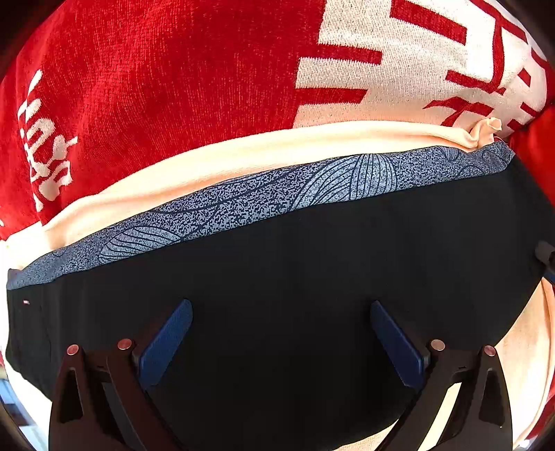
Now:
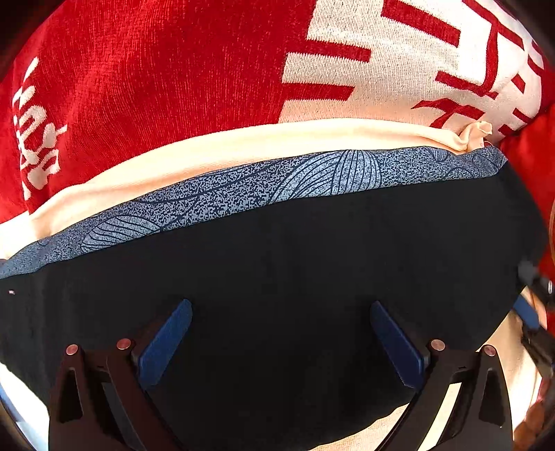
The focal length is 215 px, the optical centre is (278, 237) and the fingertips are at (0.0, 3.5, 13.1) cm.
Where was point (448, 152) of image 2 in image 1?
[459, 150]
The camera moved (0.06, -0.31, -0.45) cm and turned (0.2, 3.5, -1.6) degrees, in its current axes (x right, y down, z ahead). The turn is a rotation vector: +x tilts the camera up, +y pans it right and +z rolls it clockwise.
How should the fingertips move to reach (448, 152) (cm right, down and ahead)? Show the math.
Same point in image 1: (459, 150)
Lens distortion: too large to triangulate
Depth ≈ 13.6 cm
Right of the camera ≈ 15.2 cm
Down from the camera ≈ -7.7 cm
From the fingertips = (right, down, depth) - fingertips = (15.2, -7.7, 13.6) - (0.0, 3.5, 13.1) = (15.2, -11.2, 0.5) cm
Between the fingers? no
